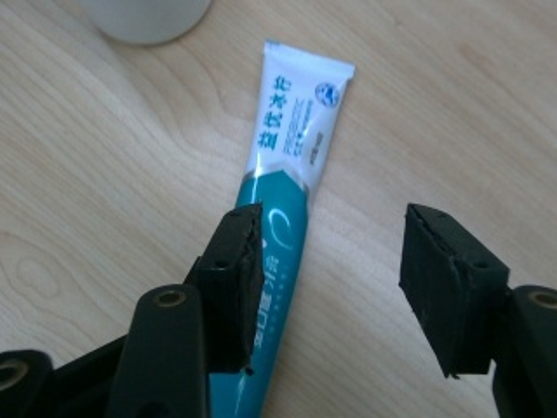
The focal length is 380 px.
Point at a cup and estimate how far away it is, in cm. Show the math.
Position in the image: (143, 21)
Opposite edges: (93, 22), (197, 22)
Span in the image = 197 - 93 = 104 px
Physical span ≈ 5.1 cm
Distance = focal length × physical span / span in the image = 380 × 5.1 / 104 = 18.6 cm
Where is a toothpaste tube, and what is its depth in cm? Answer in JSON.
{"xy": [307, 77], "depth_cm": 18.0}
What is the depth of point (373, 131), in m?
0.19
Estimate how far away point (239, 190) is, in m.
0.18
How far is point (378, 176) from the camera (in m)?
0.19
